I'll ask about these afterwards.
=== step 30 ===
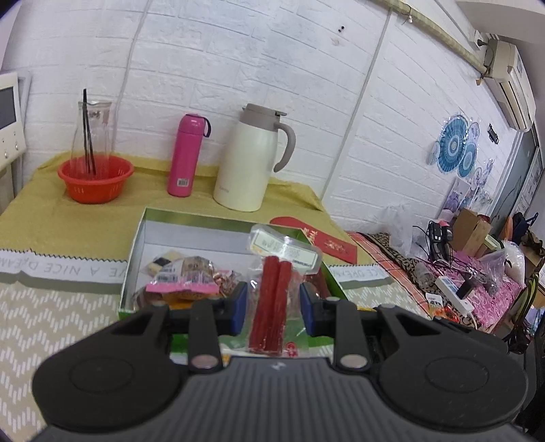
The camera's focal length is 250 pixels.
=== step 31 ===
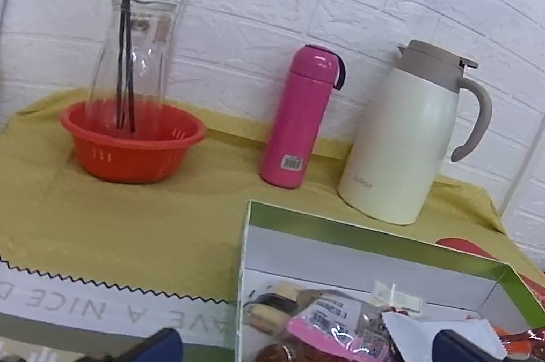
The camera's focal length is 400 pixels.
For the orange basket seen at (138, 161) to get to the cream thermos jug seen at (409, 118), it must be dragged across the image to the right.
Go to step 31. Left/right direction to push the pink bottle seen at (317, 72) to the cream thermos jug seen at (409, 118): right.
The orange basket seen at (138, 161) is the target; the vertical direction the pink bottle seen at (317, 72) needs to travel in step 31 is down.
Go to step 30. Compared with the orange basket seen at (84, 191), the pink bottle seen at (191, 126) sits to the right in the photo.
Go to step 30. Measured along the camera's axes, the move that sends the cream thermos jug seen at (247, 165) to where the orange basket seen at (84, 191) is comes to 308 mm left, 72 mm down and 189 mm back.
